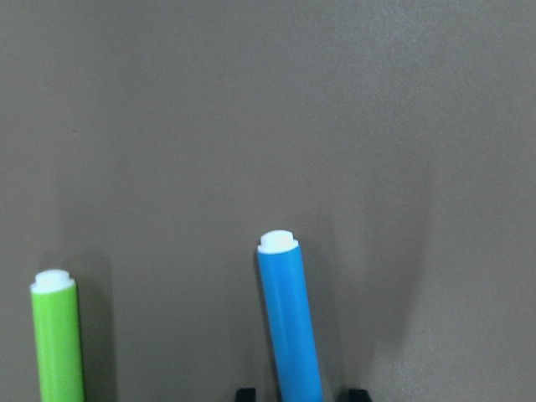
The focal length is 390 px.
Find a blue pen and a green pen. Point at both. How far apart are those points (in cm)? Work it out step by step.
Blue pen: at (294, 327), depth: about 14.2 cm
Green pen: at (58, 338), depth: about 14.8 cm
Gap in the image plane: about 9.0 cm
Depth gap = 14.8 - 14.2 = 0.6 cm
Distance = sqrt(gap in the image plane^2 + depth gap^2) = sqrt(9.0^2 + 0.6^2) = 9.0 cm
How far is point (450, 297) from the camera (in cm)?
15.0
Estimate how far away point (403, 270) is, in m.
0.150
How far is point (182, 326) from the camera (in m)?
0.157
